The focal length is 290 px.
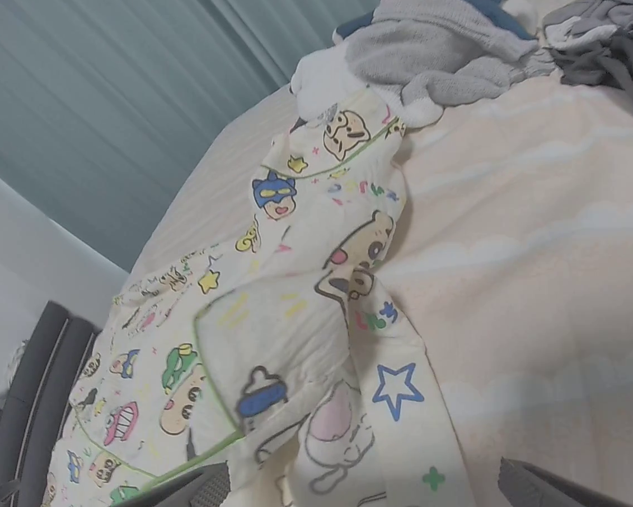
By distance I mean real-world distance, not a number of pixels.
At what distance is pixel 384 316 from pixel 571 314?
84mm

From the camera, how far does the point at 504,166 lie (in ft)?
0.56

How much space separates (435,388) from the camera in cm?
10.5

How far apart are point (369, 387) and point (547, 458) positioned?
80 mm

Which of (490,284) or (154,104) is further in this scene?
(154,104)

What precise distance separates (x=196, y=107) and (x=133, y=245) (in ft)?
3.35

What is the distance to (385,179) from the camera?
0.605 feet

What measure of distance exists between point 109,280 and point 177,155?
1039 mm

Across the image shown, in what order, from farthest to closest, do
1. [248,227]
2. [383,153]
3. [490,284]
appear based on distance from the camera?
[248,227], [383,153], [490,284]

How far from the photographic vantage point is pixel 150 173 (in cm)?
150.1

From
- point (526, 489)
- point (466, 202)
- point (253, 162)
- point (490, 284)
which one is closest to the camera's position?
point (526, 489)

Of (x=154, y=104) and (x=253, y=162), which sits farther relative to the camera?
(x=154, y=104)

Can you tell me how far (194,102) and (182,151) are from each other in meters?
0.27

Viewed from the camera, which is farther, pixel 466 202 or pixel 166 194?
pixel 166 194

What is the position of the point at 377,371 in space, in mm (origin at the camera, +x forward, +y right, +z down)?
(125, 28, 54)

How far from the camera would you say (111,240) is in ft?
5.76

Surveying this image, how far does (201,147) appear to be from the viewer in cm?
142.7

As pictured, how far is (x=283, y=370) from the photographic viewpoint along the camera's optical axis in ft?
0.32

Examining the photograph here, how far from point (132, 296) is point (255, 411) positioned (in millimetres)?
392

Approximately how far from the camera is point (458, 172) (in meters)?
0.19

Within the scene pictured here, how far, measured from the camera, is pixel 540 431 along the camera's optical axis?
0.230 ft

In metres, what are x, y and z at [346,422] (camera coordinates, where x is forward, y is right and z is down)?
(0.107, 0.012, 0.070)

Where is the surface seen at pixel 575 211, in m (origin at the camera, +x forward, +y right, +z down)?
(0.118, 0.131, -0.029)
